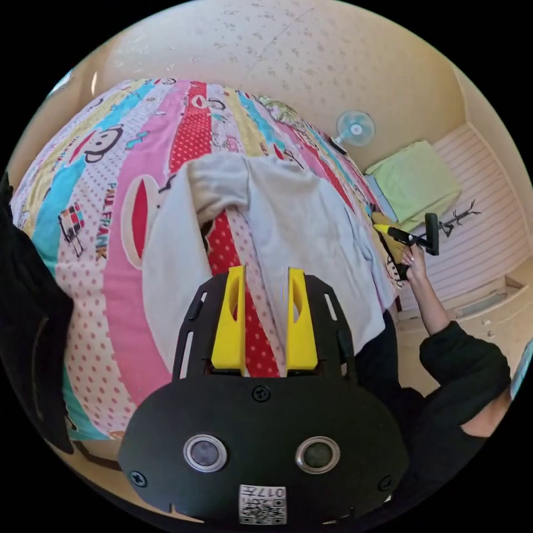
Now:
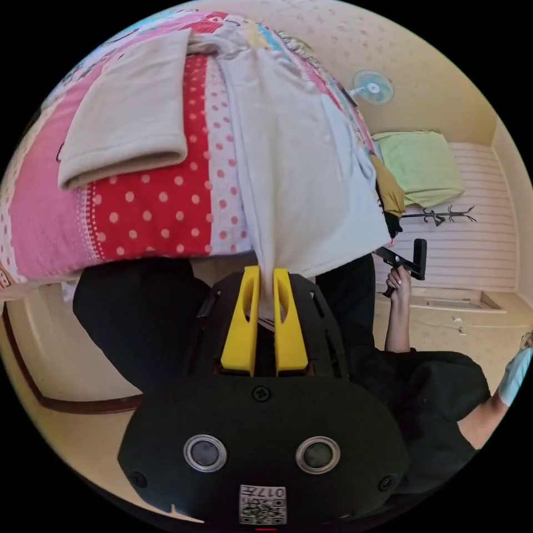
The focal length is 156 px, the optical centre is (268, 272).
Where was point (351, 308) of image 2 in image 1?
[378, 370]
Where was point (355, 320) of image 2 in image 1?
[382, 378]
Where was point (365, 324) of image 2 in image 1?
[390, 379]
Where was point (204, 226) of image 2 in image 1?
hidden
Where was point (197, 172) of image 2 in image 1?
[271, 371]
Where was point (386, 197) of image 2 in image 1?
[395, 250]
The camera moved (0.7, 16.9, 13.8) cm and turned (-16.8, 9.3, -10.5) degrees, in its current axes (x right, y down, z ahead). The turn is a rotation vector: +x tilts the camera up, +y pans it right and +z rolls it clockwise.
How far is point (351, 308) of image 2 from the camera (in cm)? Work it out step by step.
In image 1: (378, 370)
Lens distortion: too large to triangulate
Depth ≈ 45.6 cm
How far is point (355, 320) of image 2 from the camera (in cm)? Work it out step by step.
In image 1: (382, 378)
Lens distortion: too large to triangulate
Depth ≈ 44.1 cm
